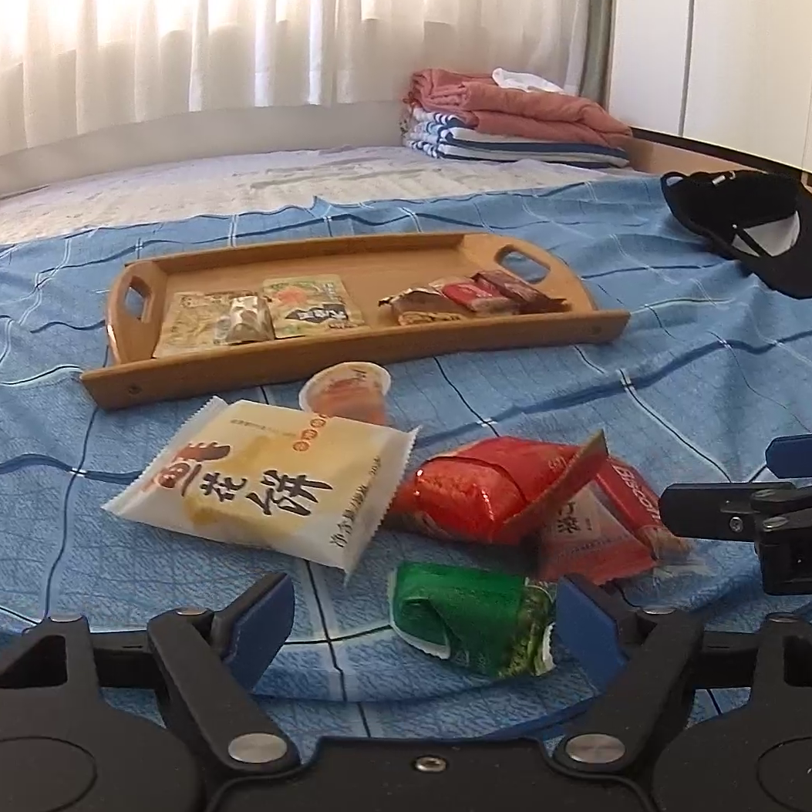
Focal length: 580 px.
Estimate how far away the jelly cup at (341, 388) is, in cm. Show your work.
Real size ≈ 4.1 cm
Endpoints: (306, 382), (387, 396)
Size in pixels = √((387 - 306)² + (396 - 382)²) = 82 px
Distance from the camera = focal length × real size / size in pixels = 580 × 4.1 / 82 = 29.0 cm
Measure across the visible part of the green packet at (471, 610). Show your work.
Real size ≈ 3.4 cm
Endpoints: (465, 669), (477, 568)
Size in pixels = √((477 - 465)² + (669 - 568)²) = 102 px
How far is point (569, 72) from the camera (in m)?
1.639
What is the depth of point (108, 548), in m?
0.210
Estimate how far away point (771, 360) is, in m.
0.412
